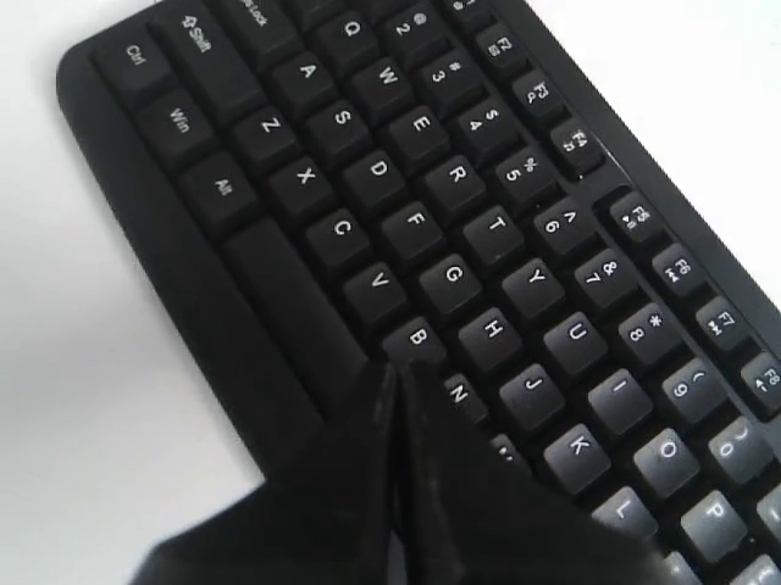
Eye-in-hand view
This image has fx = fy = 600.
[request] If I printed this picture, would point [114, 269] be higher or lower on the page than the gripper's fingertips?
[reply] Higher
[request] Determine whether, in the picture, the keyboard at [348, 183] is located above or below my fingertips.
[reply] Above
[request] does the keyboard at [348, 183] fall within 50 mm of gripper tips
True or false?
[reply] False
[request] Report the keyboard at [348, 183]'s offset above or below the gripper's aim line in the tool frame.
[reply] Up by 36 mm
